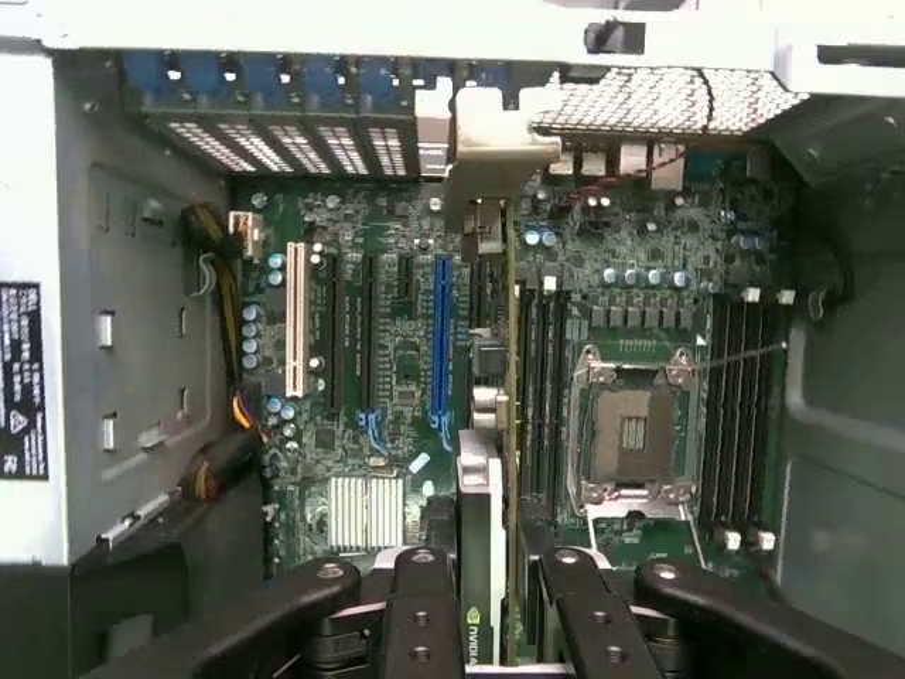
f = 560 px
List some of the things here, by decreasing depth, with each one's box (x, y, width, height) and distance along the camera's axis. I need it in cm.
1. silver heatsink: [328, 477, 76, 76]; 33.0 cm
2. green computer motherboard: [233, 154, 562, 422]; 32.5 cm
3. black cable bundle: [181, 427, 82, 74]; 26.3 cm
4. black cable bundle: [180, 204, 62, 186]; 25.3 cm

